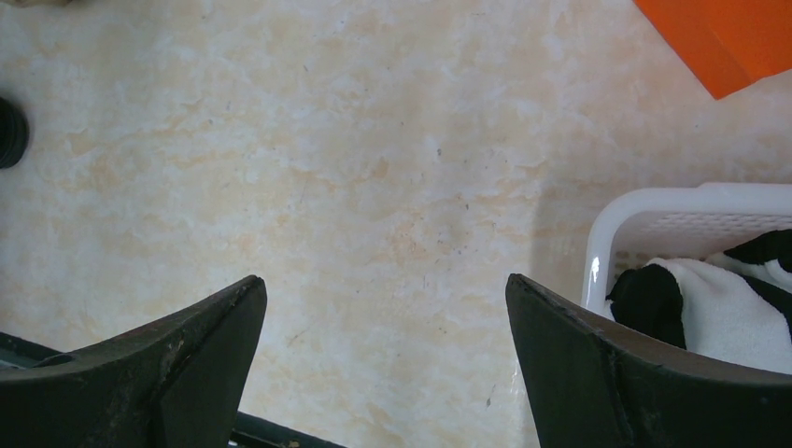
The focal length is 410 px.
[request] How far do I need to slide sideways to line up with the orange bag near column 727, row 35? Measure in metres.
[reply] right 0.232 m
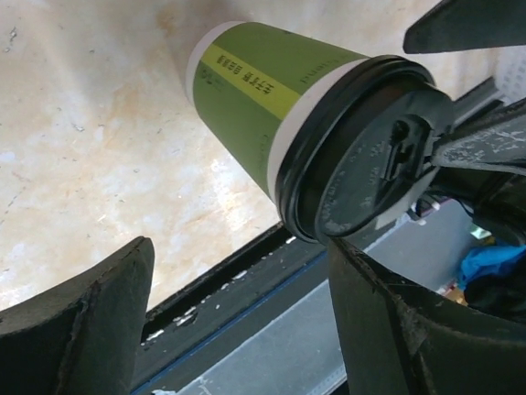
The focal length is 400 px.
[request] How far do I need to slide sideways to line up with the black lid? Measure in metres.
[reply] right 0.042 m
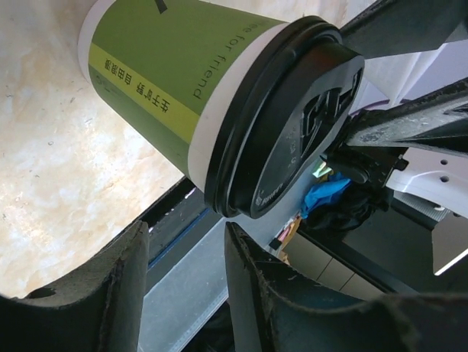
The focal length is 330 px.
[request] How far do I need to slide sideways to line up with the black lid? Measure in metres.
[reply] right 0.036 m
